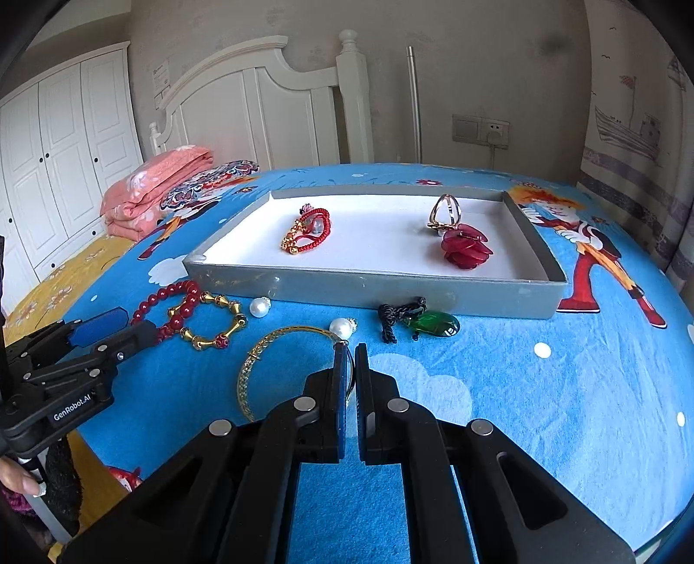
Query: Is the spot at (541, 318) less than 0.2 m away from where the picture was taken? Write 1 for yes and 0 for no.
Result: 1
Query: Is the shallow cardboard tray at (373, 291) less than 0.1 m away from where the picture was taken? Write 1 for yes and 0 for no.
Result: 0
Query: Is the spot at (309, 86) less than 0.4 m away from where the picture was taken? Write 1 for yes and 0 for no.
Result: 0
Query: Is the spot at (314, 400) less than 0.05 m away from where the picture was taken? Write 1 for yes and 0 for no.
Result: 0
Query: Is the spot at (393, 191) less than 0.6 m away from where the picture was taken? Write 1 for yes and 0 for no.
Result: 1
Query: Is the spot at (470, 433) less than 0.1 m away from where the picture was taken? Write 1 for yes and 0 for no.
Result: 1
